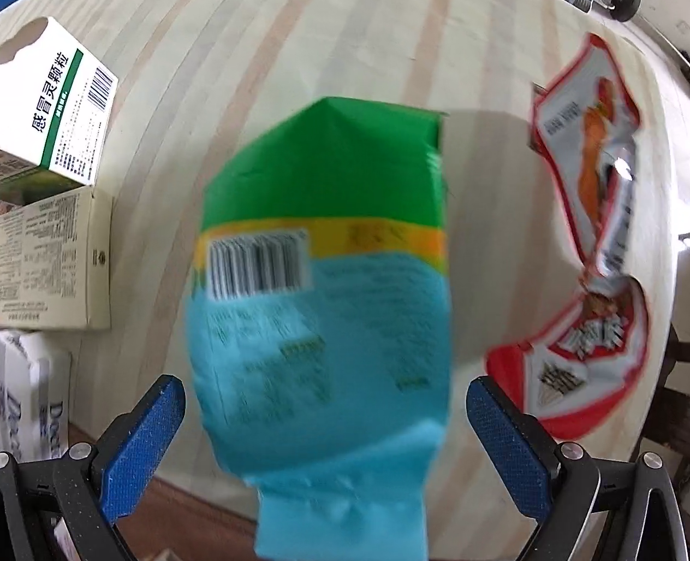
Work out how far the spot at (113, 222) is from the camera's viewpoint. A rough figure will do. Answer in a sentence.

The spot at (113, 222) has a depth from the camera of 14 cm.

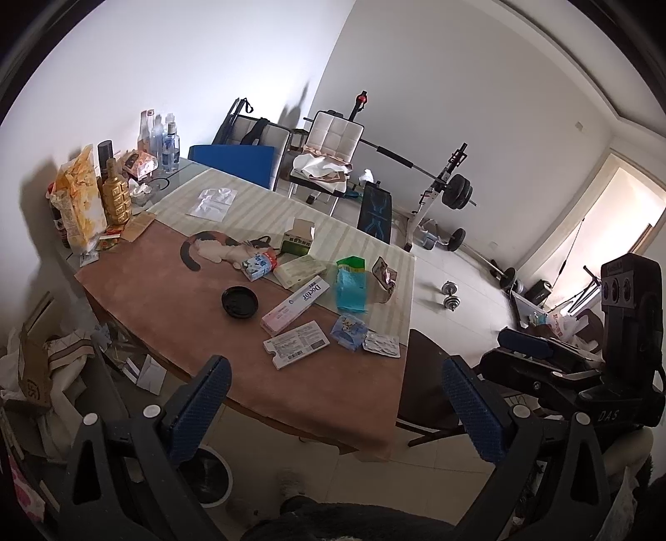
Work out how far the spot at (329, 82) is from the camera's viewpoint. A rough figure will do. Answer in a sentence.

The spot at (329, 82) has a depth from the camera of 193 cm.

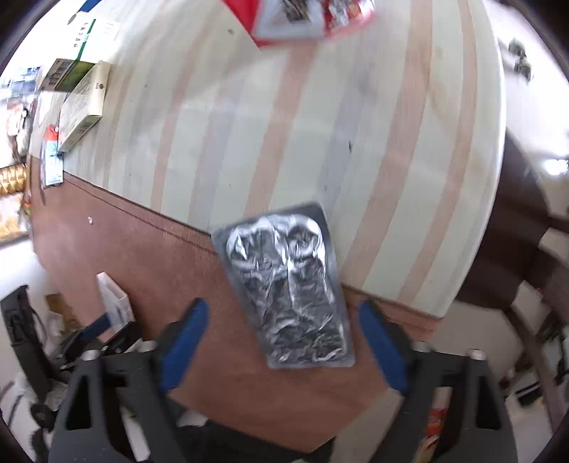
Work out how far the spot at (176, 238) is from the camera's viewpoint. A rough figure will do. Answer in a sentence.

The spot at (176, 238) has a depth from the camera of 16 cm.

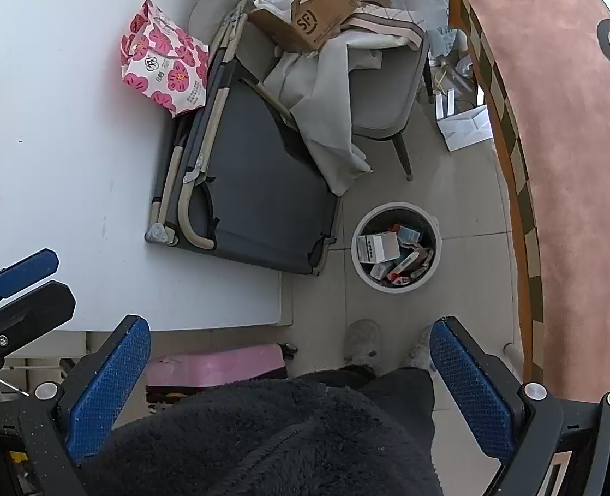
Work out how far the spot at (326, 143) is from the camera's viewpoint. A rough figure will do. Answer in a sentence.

The spot at (326, 143) has a depth from the camera of 87 cm.

